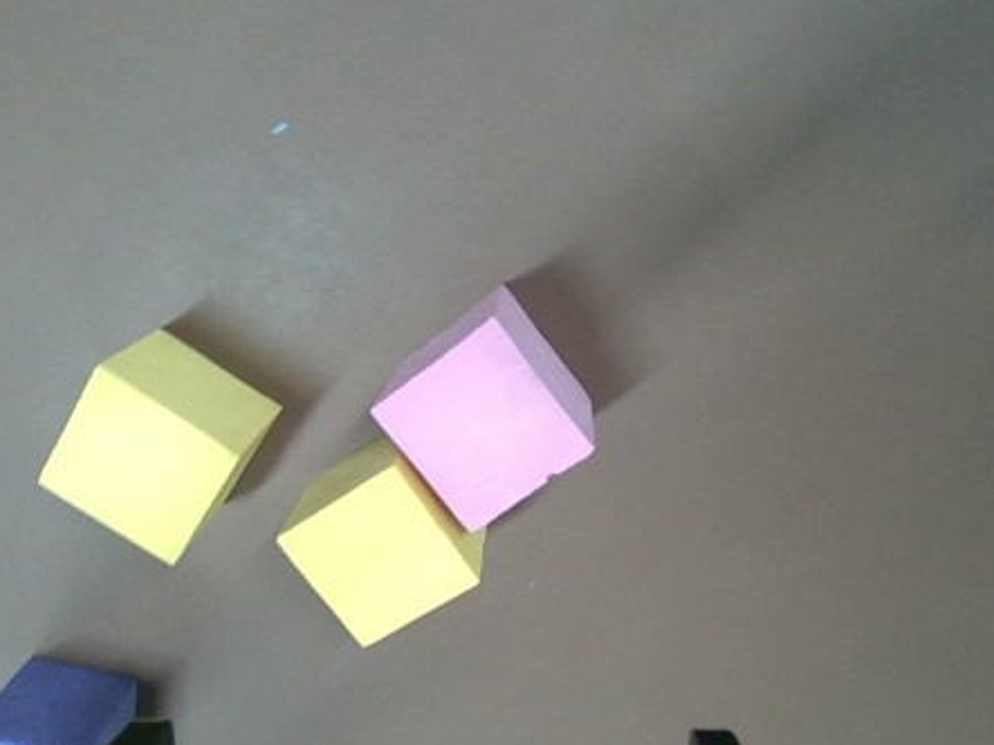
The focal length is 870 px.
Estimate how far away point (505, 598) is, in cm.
41.9
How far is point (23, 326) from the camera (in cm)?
38.6
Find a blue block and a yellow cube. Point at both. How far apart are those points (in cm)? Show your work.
Blue block: at (59, 714), depth ≈ 41.7 cm
Yellow cube: at (162, 434), depth ≈ 33.5 cm
Gap across the image ≈ 15.7 cm
Depth gap = 41.7 − 33.5 = 8.2 cm
Total distance = √(gap across the image² + depth gap²) = √(15.7² + 8.2²) = 17.7 cm
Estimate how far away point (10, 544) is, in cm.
42.7
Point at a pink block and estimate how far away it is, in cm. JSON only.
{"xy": [483, 407], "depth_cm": 32.2}
